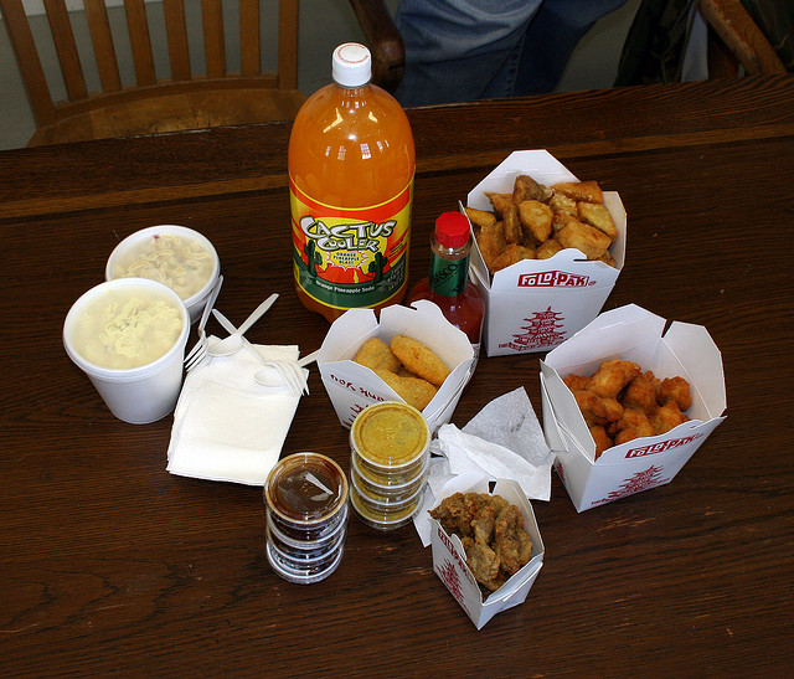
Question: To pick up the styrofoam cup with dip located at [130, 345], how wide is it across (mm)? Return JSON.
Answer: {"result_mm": 100}

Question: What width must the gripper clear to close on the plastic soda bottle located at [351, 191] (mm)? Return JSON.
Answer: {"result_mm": 99}

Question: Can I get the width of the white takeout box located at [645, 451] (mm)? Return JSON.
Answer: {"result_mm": 142}

